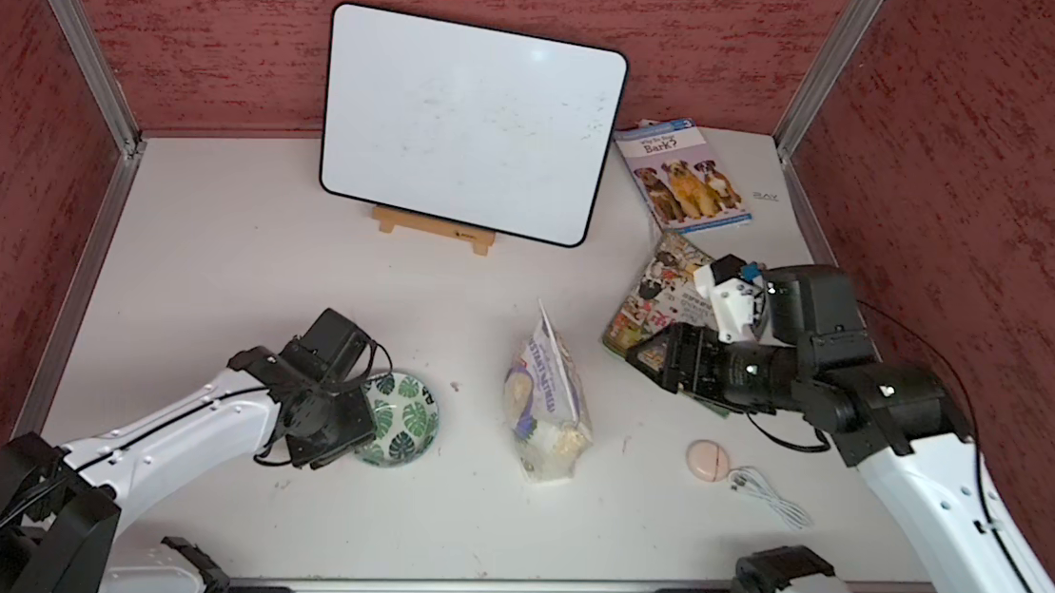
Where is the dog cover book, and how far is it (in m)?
(687, 189), 1.131 m
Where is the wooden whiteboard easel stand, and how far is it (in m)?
(482, 242), 1.051 m
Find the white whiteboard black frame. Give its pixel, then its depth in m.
(499, 136), 0.975 m
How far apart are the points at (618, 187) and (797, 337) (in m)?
0.601
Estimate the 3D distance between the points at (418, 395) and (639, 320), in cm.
34.4
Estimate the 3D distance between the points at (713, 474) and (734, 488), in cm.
3.2
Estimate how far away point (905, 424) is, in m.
0.495
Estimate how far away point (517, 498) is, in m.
0.844
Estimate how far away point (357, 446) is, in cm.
77.8
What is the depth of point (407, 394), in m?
0.895
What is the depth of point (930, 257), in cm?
92.3
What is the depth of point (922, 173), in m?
0.939
